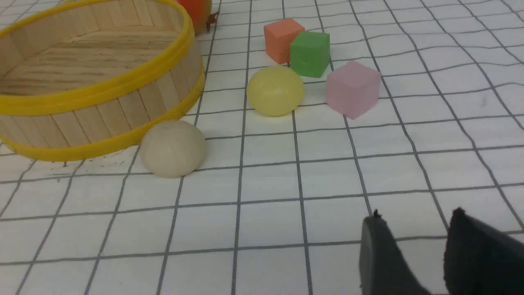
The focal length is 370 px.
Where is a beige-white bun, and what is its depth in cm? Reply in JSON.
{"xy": [172, 148], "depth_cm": 29.8}
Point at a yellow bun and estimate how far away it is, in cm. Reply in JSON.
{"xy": [275, 90], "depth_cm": 35.0}
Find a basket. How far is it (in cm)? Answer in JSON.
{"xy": [102, 110], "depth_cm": 31.8}
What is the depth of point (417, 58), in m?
0.414
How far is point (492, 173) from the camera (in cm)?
28.8
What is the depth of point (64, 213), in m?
0.299
